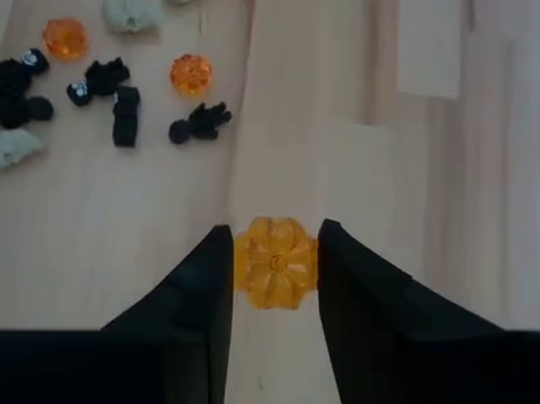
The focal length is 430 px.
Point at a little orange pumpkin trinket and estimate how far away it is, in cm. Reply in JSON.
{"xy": [275, 248], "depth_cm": 9.8}
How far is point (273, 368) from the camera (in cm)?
21.6
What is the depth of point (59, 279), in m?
0.212
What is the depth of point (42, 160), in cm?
22.4
